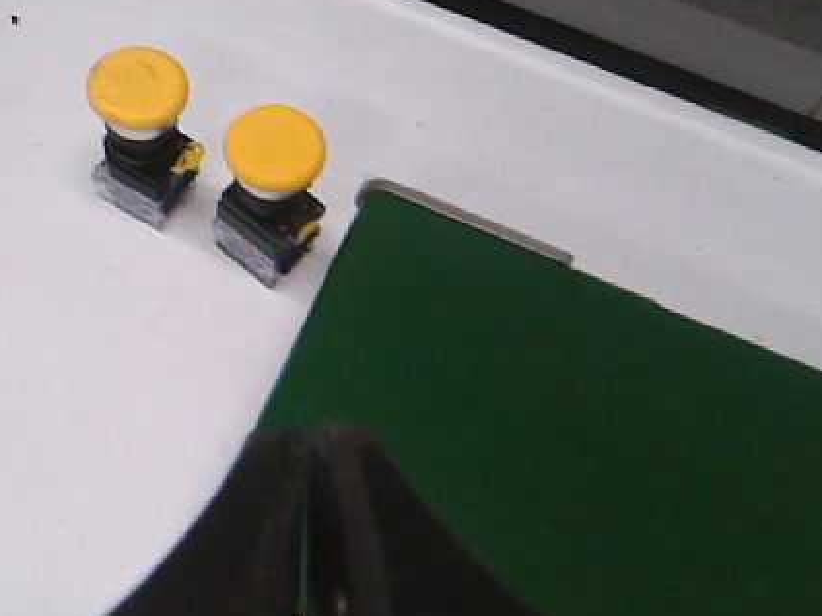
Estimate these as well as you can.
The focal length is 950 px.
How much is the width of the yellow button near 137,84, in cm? Approximately 3.7 cm
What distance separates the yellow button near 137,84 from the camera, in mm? Approximately 358 mm
